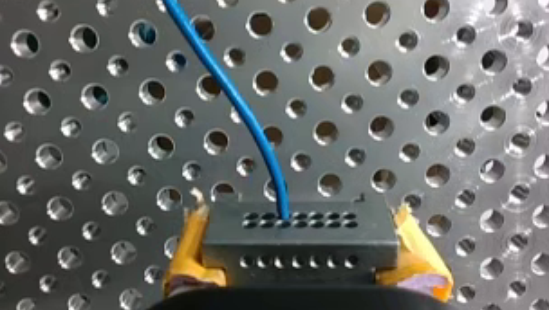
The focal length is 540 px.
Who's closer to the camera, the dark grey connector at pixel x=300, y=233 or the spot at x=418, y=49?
dark grey connector at pixel x=300, y=233

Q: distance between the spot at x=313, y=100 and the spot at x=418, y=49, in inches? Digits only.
1.6

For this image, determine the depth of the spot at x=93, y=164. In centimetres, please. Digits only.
20.1

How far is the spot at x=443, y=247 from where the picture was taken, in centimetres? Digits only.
20.9

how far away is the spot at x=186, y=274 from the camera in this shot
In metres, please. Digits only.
0.114

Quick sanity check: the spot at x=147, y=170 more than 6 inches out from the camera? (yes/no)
Yes

